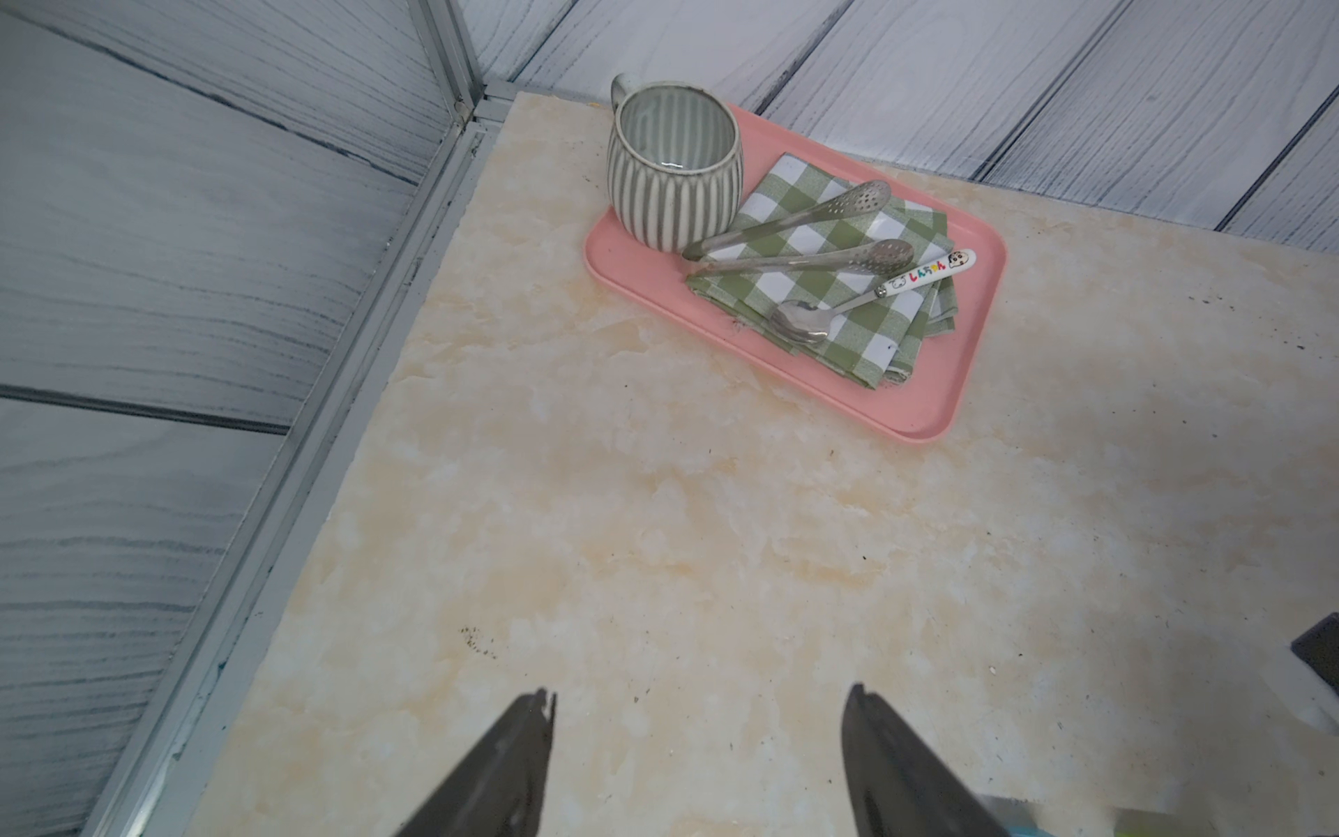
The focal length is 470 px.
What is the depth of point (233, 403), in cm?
32.0
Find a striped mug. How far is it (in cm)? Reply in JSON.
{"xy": [681, 123], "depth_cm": 35.7}
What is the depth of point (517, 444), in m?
0.319
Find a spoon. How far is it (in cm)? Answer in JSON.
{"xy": [862, 199], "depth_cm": 37.9}
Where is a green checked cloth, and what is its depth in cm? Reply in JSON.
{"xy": [872, 350], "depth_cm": 34.3}
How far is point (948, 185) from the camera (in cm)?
43.1
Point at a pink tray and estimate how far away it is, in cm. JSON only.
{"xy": [909, 411], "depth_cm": 34.3}
